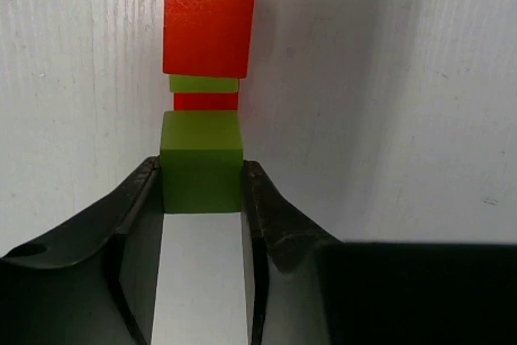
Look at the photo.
Prompt: Which of the red wooden cube at [209, 15] or the lime-green cube at [201, 144] would a wiper moving downward from the image's top border reach sooner?
Response: the red wooden cube

Prompt: Zoomed in at the bottom of this image and scrolling up, which of the lime-green cube at [201, 144] or the red wooden cube at [209, 15] comes into view first?
Response: the lime-green cube

